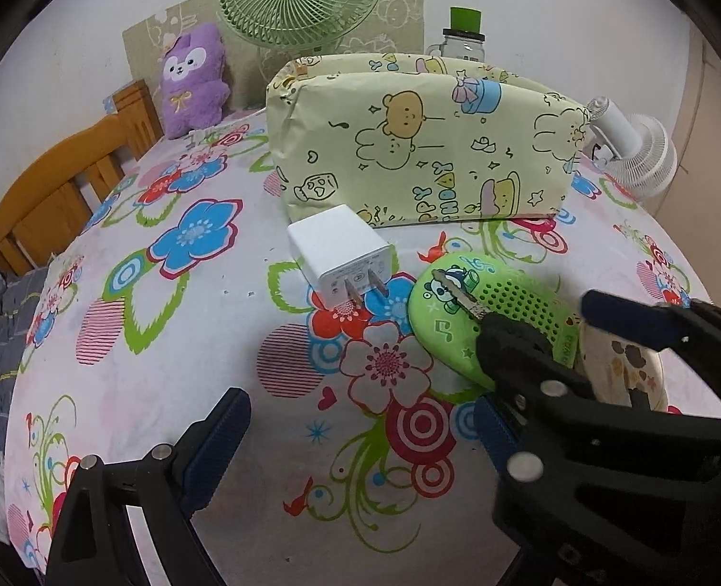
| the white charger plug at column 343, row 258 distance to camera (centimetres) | 13.3 |
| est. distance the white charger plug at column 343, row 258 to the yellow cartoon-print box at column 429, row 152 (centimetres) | 7.3 |
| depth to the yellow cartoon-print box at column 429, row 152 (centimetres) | 13.8 |
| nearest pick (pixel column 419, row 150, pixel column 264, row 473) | pixel column 264, row 473 |
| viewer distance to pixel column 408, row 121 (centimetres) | 12.2 |
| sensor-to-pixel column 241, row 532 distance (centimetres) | 8.0 |
